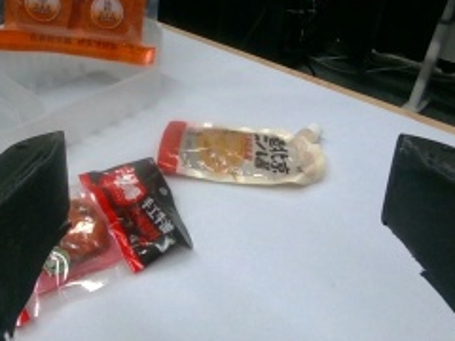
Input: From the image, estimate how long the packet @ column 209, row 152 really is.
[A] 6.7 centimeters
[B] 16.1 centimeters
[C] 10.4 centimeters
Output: [B]
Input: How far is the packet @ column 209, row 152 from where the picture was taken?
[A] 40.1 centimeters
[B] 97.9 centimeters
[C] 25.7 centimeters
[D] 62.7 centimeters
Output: [A]
